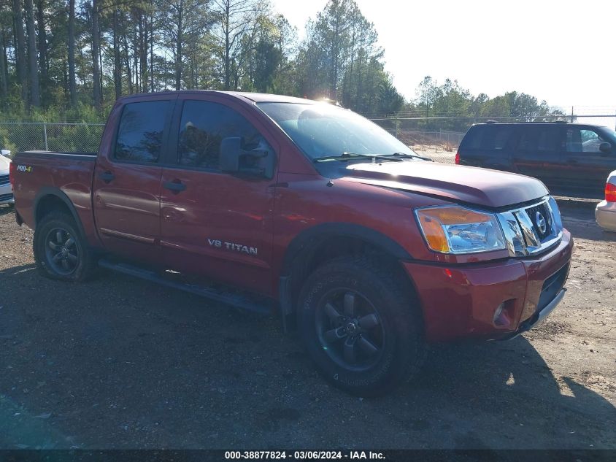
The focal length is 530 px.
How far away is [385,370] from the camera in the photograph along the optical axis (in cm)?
322

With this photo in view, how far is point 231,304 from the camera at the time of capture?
402 centimetres

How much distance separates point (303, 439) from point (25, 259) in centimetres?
534

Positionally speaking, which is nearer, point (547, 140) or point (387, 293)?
point (387, 293)

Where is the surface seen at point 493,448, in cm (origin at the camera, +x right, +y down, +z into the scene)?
(101, 118, 287)

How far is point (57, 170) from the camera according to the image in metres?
5.46

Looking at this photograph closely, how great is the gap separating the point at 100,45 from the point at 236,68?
11.0m

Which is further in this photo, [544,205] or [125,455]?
[544,205]

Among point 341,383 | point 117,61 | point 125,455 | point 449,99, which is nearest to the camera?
point 125,455

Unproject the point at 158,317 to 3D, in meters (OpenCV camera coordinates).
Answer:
(-1.36, 0.79, 4.80)

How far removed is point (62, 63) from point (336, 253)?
159 ft

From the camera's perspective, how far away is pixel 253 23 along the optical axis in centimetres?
4094

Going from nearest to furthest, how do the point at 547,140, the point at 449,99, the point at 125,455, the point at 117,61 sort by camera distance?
the point at 125,455, the point at 547,140, the point at 117,61, the point at 449,99

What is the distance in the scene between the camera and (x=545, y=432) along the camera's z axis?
303cm

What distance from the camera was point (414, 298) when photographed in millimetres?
3177

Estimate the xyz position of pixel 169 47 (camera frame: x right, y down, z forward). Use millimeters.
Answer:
(-10285, -13677, 39257)

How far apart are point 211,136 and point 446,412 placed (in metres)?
2.68

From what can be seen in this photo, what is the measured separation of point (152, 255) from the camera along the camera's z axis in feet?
15.4

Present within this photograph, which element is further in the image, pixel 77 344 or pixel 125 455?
pixel 77 344

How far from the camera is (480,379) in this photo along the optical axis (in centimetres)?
370

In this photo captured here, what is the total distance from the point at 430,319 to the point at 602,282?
394 cm

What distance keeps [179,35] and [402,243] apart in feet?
127

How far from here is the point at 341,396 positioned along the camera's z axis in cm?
343
